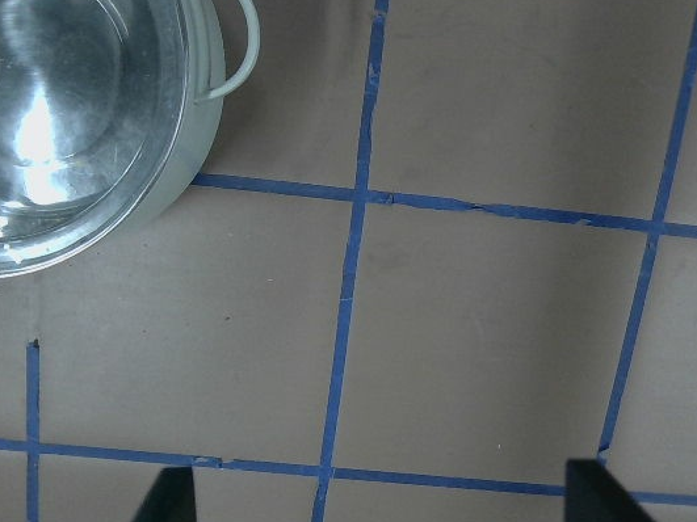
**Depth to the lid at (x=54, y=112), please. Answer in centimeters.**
35.7

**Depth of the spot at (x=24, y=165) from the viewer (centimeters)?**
35.3

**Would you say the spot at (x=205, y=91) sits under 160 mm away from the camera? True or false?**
False.

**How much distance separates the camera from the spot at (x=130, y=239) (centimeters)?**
46.8

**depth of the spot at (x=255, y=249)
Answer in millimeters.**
475

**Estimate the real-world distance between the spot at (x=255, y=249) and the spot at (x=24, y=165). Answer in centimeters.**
17.6

